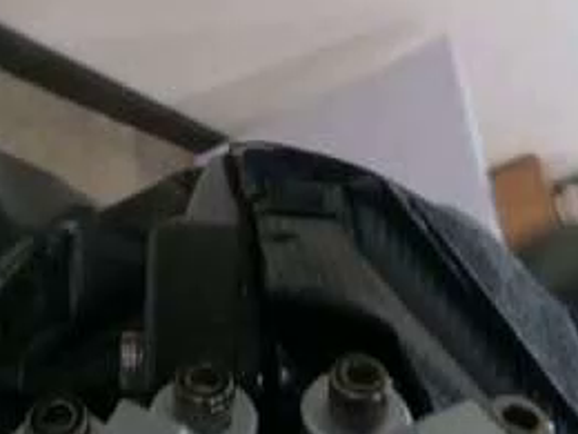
If I'm looking through this camera, how far away is the spot at pixel (563, 10) in centimeters? Roughly is fine. 112cm
Please report how much more distance separates the camera from the spot at pixel (541, 54) than from the spot at pixel (434, 288). Report lengths in centimeters. Roughly is fine. 110cm
Between the spot at pixel (563, 10) and the spot at pixel (434, 288), how far is it in centimeters? Roughly is fine. 107cm
